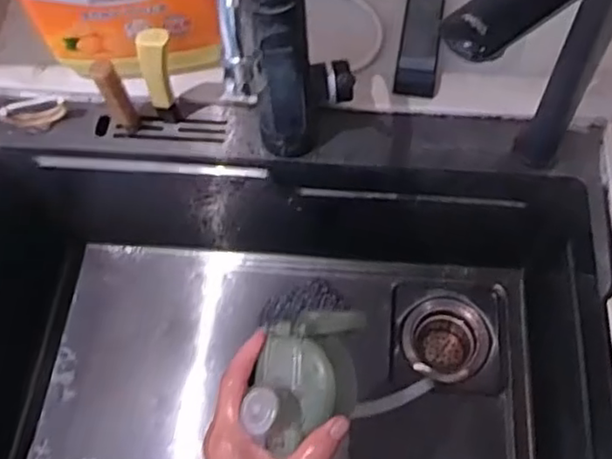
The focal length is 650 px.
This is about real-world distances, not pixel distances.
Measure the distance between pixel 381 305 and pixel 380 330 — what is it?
0.03 m

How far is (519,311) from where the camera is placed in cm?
79.8

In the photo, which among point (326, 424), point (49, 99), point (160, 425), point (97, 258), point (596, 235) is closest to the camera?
point (326, 424)

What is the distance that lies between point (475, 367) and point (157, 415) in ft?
1.28

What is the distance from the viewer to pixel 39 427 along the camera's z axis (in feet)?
2.51

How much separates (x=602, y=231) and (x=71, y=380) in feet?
2.06

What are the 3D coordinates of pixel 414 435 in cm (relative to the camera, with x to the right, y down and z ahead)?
(12.7, 23.8, 74.1)

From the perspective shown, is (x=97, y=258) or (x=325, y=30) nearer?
(x=325, y=30)

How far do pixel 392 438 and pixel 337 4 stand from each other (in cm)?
49.9

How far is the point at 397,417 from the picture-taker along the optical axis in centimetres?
74.9

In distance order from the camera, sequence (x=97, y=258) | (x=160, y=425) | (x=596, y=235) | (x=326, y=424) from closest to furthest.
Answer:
(x=326, y=424) < (x=596, y=235) < (x=160, y=425) < (x=97, y=258)

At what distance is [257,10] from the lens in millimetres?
506

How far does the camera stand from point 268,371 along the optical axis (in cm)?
41.6

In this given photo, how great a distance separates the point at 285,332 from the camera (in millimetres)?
411

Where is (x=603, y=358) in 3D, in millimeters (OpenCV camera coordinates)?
(273, 118, 576)

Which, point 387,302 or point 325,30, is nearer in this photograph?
point 325,30

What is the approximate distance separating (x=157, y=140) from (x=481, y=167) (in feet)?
1.15

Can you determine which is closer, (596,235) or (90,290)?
(596,235)

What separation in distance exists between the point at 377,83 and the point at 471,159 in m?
0.13

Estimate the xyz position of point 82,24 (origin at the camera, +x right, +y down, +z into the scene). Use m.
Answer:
(-0.213, -0.197, 0.638)

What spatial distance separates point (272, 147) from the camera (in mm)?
686

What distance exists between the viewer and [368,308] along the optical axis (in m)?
0.81

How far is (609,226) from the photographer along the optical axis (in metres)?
0.63
